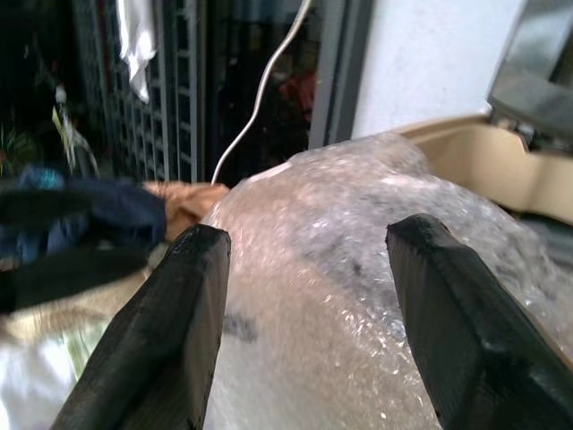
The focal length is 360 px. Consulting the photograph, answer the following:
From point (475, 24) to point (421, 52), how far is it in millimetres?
97

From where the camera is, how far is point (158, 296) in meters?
0.07

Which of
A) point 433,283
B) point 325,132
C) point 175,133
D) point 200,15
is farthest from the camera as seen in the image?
point 175,133

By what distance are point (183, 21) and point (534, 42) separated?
103.0cm

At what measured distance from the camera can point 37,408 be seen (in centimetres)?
32.2

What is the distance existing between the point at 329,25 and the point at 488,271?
0.74 metres

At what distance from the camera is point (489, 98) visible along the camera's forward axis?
0.44m

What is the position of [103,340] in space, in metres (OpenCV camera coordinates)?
(-0.031, 0.022, 0.062)

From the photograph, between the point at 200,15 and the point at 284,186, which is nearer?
the point at 284,186

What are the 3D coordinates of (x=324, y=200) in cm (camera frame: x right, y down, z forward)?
(2.5, -0.7, 22.2)

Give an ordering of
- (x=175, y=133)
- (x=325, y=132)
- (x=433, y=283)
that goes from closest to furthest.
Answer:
(x=433, y=283) → (x=325, y=132) → (x=175, y=133)

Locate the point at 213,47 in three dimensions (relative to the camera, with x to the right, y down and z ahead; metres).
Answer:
(-0.222, -0.521, 1.147)

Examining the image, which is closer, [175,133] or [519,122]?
[519,122]

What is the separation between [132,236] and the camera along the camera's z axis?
42.2 centimetres

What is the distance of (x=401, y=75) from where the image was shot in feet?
2.13

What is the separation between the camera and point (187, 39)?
111.4cm

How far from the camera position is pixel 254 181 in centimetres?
28.0

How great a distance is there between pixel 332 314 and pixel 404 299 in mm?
83

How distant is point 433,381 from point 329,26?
74.6 centimetres

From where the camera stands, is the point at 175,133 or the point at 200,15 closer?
the point at 200,15

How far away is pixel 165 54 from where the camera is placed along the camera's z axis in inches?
47.72

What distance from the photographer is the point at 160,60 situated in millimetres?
1238

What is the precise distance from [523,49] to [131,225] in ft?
1.59
